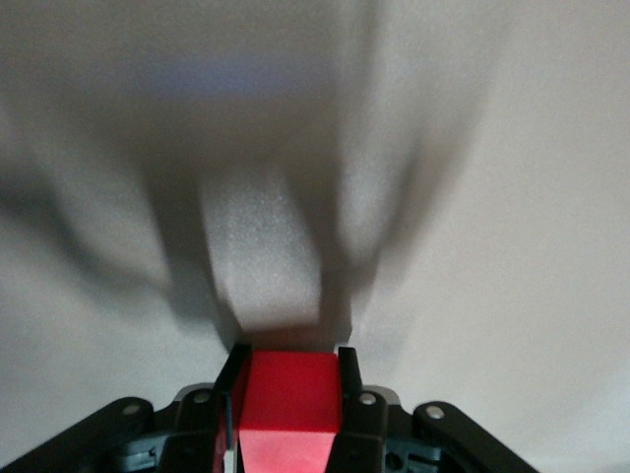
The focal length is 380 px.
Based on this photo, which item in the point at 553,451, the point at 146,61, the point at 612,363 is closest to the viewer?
the point at 146,61

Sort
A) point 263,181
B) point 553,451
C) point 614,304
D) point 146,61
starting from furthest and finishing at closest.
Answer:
point 553,451 > point 614,304 > point 263,181 > point 146,61

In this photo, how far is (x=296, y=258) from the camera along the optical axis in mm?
128

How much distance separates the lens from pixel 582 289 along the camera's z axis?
15.6 cm

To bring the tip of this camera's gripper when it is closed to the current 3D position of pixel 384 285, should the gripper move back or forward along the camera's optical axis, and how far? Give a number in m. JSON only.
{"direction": "back", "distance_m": 0.023}

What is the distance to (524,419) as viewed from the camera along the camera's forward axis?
0.235 metres

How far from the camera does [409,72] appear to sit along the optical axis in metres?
0.093

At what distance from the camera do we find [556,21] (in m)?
0.089

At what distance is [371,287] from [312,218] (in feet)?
0.131

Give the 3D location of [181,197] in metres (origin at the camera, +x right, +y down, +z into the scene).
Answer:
(-0.039, -0.012, 0.109)

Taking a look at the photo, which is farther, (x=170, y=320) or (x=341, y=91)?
(x=170, y=320)

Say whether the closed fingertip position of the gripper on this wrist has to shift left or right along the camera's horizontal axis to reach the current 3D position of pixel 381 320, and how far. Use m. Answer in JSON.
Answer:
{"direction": "right", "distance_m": 0.036}

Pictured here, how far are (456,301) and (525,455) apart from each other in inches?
8.34

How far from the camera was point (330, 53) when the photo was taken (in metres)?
0.088

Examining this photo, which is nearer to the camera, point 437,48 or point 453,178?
point 437,48

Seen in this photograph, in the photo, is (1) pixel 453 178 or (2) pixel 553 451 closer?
(1) pixel 453 178

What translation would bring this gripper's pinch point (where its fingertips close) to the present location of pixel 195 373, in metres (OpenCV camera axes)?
(-0.043, -0.004, 0.001)

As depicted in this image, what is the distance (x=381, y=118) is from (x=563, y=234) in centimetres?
8.5

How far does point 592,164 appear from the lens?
116 mm

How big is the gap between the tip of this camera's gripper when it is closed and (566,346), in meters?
0.134

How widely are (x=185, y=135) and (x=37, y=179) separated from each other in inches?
1.67

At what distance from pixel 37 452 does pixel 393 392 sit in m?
0.119

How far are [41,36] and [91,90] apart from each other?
0.013 metres

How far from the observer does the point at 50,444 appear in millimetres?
94

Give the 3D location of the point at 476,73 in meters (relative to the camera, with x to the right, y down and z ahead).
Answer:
(0.040, -0.042, 0.095)

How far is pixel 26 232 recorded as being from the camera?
4.34 inches

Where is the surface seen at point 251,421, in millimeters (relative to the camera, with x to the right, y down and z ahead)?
(-23, 61, 128)
